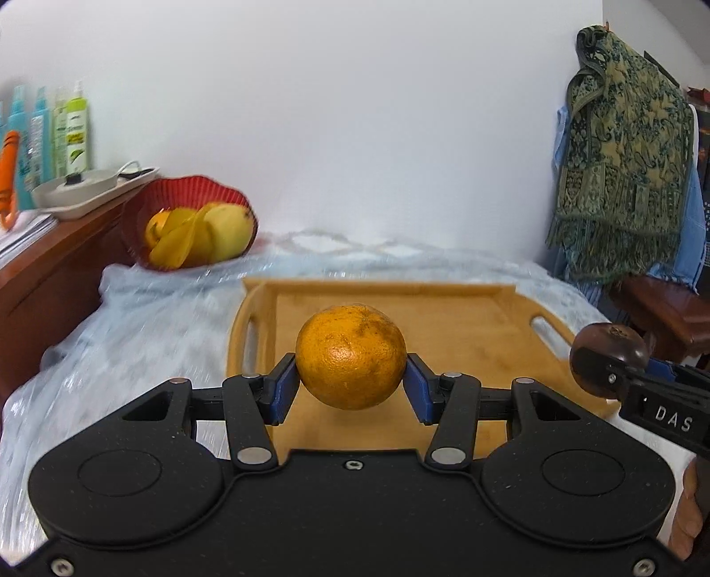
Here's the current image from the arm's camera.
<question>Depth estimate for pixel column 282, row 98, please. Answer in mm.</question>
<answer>574 mm</answer>
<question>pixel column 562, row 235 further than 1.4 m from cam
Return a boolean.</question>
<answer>false</answer>
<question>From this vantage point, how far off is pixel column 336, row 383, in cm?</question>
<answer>12.5 cm</answer>
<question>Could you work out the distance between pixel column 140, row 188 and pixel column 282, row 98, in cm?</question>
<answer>32.0 cm</answer>
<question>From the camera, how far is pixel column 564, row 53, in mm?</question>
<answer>550 mm</answer>
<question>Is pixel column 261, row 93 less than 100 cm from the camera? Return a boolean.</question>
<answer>true</answer>
